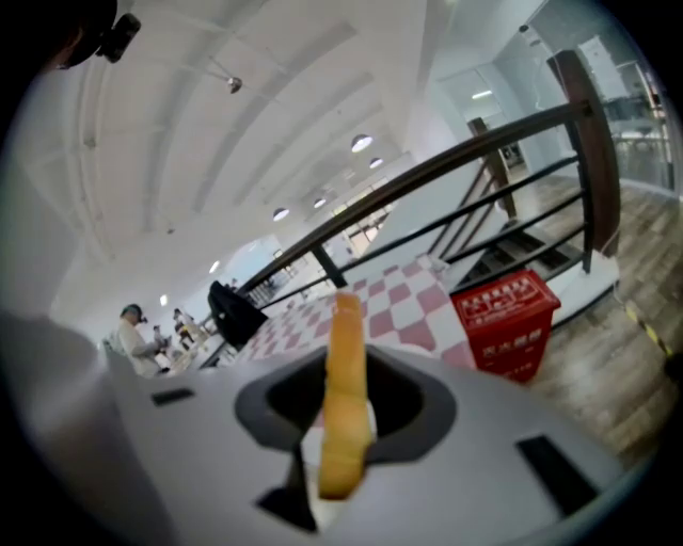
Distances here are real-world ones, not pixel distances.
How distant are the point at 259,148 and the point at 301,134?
1127mm

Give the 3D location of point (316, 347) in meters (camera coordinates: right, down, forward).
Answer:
(-0.082, 0.227, 0.432)

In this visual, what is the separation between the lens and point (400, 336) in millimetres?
300

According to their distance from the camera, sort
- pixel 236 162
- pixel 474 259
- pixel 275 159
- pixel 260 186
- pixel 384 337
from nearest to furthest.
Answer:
pixel 384 337 < pixel 474 259 < pixel 236 162 < pixel 275 159 < pixel 260 186

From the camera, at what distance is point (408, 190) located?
535 mm

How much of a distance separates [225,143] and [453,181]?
4024 mm

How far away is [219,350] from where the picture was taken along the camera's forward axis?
1068 mm

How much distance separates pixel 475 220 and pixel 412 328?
6.487ft

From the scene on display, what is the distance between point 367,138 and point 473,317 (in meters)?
3.985

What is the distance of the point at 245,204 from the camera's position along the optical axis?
470.9cm

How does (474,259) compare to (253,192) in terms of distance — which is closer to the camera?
(474,259)

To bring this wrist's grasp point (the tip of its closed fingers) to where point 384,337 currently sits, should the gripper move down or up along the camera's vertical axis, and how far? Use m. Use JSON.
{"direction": "down", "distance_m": 0.095}

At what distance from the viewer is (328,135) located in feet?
12.725

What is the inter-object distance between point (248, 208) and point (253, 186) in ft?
3.051

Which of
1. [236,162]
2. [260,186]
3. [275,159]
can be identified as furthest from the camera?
[260,186]

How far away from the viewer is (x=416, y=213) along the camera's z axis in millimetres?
1807

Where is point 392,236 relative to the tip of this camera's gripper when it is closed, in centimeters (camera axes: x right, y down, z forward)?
(63.2, -48.4, 193.4)

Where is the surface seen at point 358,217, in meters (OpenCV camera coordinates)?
(0.054, -0.211, 0.633)

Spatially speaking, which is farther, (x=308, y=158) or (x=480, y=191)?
(x=308, y=158)

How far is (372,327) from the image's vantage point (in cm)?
37.3

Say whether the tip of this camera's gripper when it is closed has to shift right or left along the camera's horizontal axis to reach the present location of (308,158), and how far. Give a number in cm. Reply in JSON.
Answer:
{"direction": "left", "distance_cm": 115.0}

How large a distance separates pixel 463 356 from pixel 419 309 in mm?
146

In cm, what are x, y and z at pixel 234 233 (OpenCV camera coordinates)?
(-359.9, -116.6, 454.5)

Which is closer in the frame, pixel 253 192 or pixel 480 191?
pixel 480 191

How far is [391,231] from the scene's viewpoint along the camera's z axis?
79.76 inches

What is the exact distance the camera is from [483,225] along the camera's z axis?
4.910ft

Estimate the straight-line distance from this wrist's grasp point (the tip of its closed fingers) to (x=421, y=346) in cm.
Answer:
22.2
